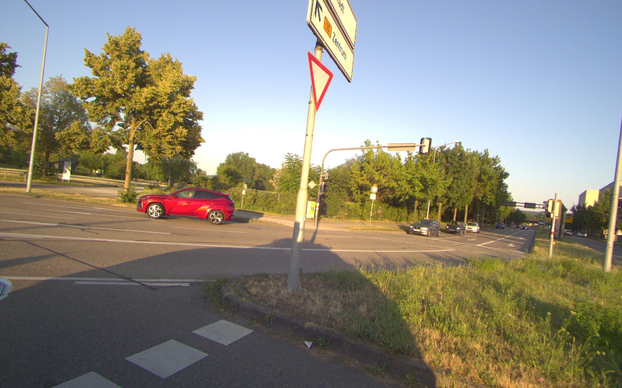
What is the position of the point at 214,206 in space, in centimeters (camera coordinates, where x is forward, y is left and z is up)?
(1552, 477, -15)

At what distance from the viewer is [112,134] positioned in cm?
2020

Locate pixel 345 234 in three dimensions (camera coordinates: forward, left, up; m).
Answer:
(19.62, -2.02, -1.87)

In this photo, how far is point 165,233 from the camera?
1046 centimetres

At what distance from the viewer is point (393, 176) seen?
32.8 meters

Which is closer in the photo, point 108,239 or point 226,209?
point 108,239

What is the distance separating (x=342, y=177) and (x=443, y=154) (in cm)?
1610

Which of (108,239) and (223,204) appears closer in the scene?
(108,239)

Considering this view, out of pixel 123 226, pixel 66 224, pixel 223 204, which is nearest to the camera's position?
pixel 66 224

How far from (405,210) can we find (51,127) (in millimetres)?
41366

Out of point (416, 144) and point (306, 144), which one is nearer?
point (306, 144)

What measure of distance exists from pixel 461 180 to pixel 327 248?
34.9m

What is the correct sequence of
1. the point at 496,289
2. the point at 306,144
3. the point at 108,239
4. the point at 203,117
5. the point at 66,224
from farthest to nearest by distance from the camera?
the point at 203,117, the point at 66,224, the point at 108,239, the point at 496,289, the point at 306,144

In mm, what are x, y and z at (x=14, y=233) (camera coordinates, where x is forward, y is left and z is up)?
(7494, 6991, -688)

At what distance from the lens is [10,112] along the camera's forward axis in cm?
1960

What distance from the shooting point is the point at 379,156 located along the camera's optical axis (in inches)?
1310

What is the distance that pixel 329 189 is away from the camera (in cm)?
3220

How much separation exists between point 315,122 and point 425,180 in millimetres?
30264

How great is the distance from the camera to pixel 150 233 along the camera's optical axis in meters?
10.1

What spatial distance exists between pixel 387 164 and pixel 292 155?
985cm

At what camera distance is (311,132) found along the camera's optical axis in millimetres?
4786

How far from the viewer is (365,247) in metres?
13.8

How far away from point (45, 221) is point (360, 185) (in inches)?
1092
